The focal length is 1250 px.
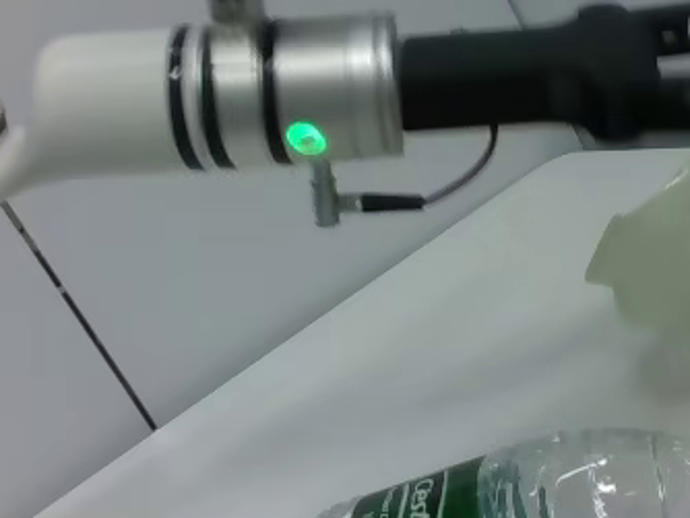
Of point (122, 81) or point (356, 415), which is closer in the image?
point (122, 81)

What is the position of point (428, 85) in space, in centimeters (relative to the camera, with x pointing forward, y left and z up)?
(44.8, -3.0, 6.3)

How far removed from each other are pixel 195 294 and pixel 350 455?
283 mm

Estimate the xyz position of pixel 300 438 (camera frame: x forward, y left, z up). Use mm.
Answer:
(736, 26, -105)

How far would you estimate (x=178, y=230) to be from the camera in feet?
2.994

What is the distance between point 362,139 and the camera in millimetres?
460

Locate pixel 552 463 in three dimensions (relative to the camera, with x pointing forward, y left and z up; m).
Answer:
(0.433, -0.072, -0.071)

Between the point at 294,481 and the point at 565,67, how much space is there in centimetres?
32.5

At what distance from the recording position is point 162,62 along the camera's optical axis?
0.461 metres

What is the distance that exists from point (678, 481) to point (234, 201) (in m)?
0.553

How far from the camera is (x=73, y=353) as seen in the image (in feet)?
2.940

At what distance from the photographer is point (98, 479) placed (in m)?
0.857

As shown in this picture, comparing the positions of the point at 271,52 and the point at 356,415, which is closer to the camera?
the point at 271,52

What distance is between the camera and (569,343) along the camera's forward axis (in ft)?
2.155

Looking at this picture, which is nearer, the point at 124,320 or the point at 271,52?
the point at 271,52

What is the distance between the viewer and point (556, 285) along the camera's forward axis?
74.0 centimetres

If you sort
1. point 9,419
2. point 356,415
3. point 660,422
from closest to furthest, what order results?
point 660,422 < point 356,415 < point 9,419

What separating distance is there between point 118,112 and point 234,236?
46.5 centimetres

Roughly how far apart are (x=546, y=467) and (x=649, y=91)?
0.449ft

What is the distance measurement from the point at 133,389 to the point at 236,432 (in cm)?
14.3

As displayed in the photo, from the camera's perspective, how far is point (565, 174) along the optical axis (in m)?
0.939

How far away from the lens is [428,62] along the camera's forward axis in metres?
0.449

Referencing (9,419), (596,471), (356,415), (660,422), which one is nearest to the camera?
(596,471)
